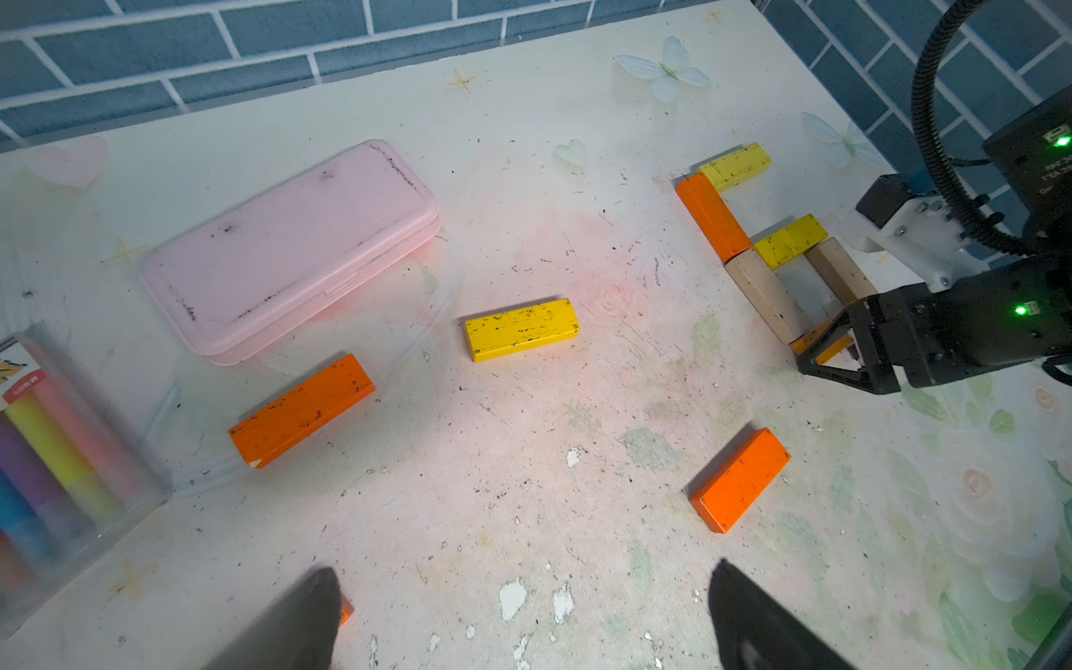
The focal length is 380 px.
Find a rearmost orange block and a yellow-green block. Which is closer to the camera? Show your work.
Rearmost orange block: pixel (698, 194), depth ≈ 36.9 cm
Yellow-green block: pixel (522, 329), depth ≈ 29.8 cm
Depths: 29.8 < 36.9
Answer: yellow-green block
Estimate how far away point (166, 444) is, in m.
0.247
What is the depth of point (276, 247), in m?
0.269
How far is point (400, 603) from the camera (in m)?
0.241
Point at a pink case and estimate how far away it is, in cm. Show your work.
Location: (254, 271)
Opposite edges: (260, 195), (331, 303)
Apparent size = √((331 - 260)² + (303 - 195)²) = 129 px
Actual size ≈ 9.1 cm
Distance from the camera = focal length · actual size / apparent size = 380 · 9.1 / 129 = 26.8 cm
